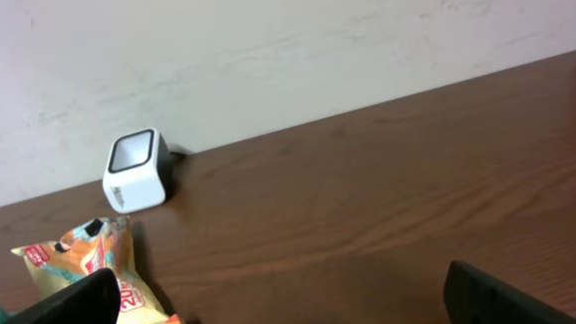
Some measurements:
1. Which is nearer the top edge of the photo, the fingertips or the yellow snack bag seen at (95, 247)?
The yellow snack bag seen at (95, 247) is nearer the top of the photo than the fingertips.
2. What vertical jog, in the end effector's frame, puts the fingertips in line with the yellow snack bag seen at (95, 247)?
Go 16.0 cm down.
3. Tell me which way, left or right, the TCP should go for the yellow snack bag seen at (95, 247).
Pretty sure it's left.
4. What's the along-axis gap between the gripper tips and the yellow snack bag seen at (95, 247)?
I'd say 23.3 cm.
